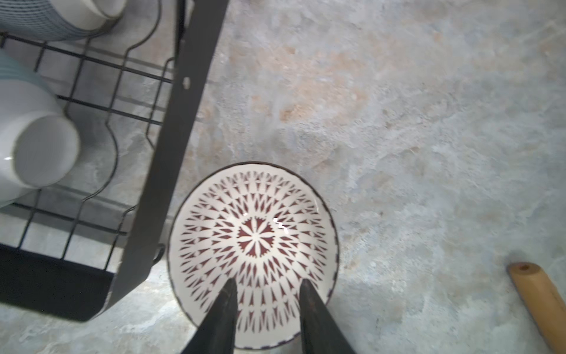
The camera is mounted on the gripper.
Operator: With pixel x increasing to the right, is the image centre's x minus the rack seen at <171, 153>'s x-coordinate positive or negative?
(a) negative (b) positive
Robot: b
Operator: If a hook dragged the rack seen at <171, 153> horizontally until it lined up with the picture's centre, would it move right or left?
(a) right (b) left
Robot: a
